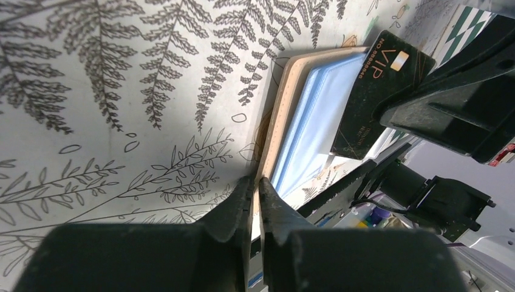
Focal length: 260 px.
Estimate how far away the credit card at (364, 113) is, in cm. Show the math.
Real size ≈ 9.0 cm
Edge pixels: (337, 154), (409, 45)
Apparent size = √((409 − 337)² + (154 − 45)²) = 131 px
Depth = focal length × real size ÷ apparent size = 260 × 9.0 ÷ 131 = 17.9 cm
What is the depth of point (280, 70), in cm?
11.5
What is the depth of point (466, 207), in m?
0.38
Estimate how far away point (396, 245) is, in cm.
3.2
